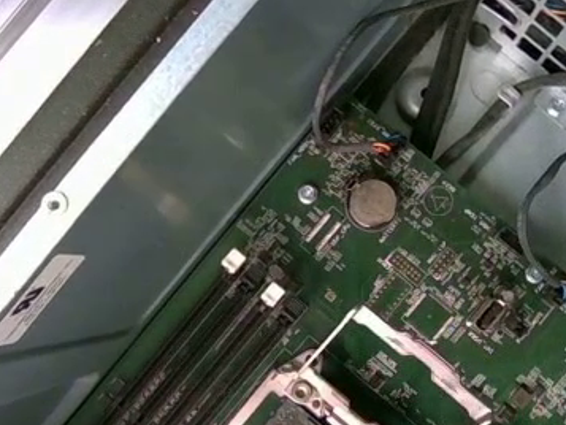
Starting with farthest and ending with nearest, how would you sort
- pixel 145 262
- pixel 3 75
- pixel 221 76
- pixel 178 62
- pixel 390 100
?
pixel 3 75 → pixel 390 100 → pixel 145 262 → pixel 221 76 → pixel 178 62

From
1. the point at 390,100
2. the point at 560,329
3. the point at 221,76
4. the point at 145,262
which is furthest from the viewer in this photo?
the point at 390,100

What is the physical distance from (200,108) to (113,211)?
1.34 inches

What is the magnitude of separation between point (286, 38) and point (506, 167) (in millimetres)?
138

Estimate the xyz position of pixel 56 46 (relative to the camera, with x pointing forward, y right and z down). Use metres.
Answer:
(0.304, -0.102, -0.074)

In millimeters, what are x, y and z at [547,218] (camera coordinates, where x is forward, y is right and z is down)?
(266, 116, 2)

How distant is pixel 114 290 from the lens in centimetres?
21.0

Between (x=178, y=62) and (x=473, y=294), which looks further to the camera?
(x=473, y=294)

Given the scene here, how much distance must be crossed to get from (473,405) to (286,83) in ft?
0.490

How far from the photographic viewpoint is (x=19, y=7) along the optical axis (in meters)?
0.309

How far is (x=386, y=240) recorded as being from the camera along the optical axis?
262 millimetres

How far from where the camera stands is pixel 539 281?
252 mm

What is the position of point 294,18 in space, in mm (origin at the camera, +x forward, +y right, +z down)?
(173, 3, -51)

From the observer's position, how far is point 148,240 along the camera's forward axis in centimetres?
20.2

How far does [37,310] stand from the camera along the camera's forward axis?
0.167 meters

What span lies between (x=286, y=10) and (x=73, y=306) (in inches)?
4.04

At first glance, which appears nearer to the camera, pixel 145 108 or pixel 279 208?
pixel 145 108

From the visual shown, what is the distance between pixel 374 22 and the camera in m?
0.233

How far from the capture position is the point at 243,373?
26.1 centimetres

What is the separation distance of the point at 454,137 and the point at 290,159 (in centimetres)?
7.4

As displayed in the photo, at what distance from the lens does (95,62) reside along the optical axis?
12.3cm

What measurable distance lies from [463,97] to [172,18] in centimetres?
18.8

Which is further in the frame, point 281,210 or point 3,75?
point 3,75
